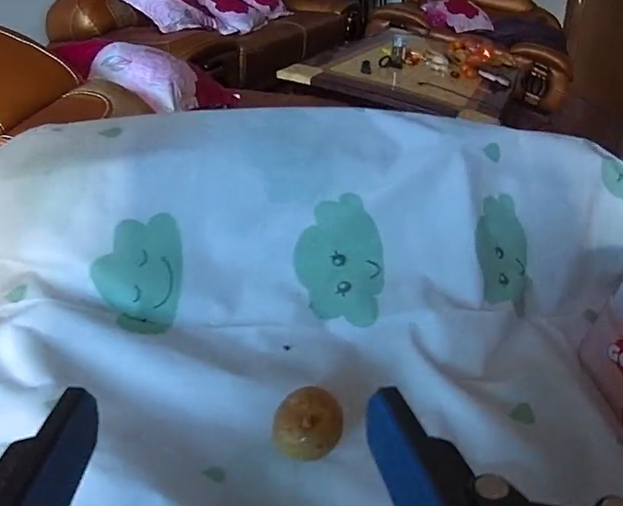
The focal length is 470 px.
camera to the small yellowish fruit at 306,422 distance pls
6.1 in
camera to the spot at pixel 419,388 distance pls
7.4 in
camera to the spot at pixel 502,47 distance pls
114.2 in
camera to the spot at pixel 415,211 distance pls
9.1 in
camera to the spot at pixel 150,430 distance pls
6.1 in
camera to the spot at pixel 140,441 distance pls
5.9 in
